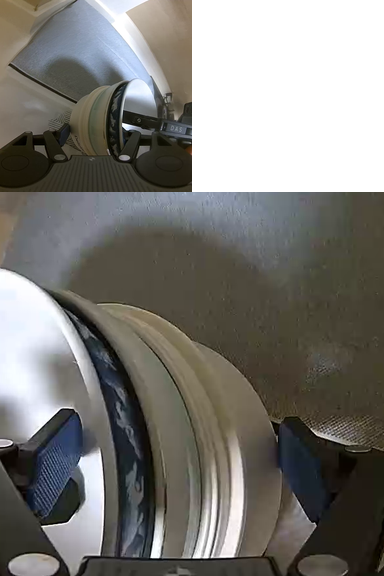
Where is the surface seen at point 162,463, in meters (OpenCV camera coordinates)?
(-0.007, 0.020, 0.123)

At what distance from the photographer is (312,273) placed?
21.9cm

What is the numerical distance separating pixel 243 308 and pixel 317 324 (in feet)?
0.127

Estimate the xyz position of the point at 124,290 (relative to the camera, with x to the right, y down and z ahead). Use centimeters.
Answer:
(-3.8, -5.1, 26.8)

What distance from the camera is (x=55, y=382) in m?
0.168

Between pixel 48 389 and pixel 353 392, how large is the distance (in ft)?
0.406

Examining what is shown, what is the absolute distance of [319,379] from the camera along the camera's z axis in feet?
0.697

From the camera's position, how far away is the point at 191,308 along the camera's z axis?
250 millimetres

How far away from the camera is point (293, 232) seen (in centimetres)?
22.6

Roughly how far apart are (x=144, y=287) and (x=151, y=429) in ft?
0.507

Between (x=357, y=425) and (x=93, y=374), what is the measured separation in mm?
127

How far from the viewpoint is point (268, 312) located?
0.229 metres

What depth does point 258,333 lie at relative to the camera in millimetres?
231

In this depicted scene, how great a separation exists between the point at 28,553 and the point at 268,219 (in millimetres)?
208

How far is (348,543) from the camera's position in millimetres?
68

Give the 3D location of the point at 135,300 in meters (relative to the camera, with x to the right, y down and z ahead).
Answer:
(-0.031, -0.045, 0.265)

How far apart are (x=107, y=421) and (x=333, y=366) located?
5.03 inches

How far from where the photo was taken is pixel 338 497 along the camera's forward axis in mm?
82
